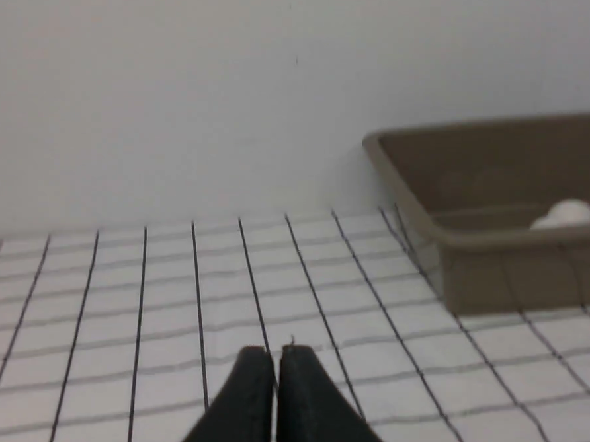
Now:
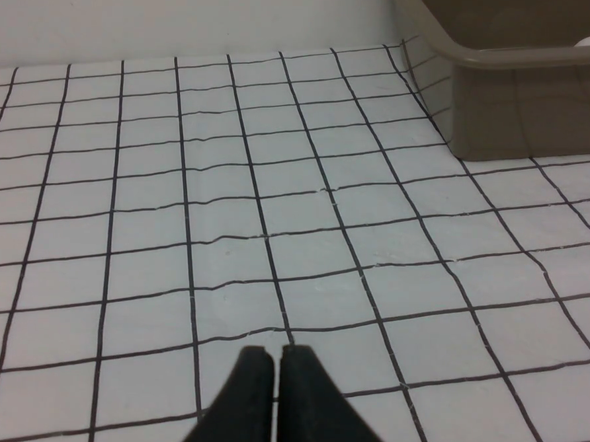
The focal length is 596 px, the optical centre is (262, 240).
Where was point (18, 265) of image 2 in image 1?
[49, 428]
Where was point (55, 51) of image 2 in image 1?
[84, 220]
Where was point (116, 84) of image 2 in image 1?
[140, 248]
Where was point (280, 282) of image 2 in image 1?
out of view
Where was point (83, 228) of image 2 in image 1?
[108, 388]
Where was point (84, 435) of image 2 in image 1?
out of view
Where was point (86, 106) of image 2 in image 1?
[113, 270]
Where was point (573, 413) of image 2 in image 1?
out of view
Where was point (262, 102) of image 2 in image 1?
[271, 261]
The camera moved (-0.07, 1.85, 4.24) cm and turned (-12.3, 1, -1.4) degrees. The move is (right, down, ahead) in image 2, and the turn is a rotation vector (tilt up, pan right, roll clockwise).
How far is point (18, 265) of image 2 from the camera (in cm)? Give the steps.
Same point in image 1: (49, 428)
Lens distortion: small
With the camera's turn undone = (49, 428) rotated by (12.3, -1, 1.4) degrees = (43, 290)
Shift in x = 43 − 18 = 25 px
Pixels from centre = 43 − 262 = -219 px
Depth = (focal length × move right − pixels from centre × move ahead) ÷ shift = (596 × (-0.07) − (-219) × 4.24) ÷ 25 = (-41.72 − (-928.56)) ÷ 25 = 886.84 ÷ 25 = 35.5 cm
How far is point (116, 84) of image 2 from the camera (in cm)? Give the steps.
Same point in image 1: (140, 248)
Lens distortion: small
With the camera's turn undone = (140, 248) rotated by (12.3, -1, 1.4) degrees = (128, 115)
Shift in y = 115 − 84 = 31 px
Pixels from centre = 115 − 240 = -125 px
Depth = (focal length × move down − pixels from centre × move ahead) ÷ shift = (596 × 1.85 − (-125) × 4.24) ÷ 31 = (1102.6 − (-530)) ÷ 31 = 1632.6 ÷ 31 = 52.7 cm
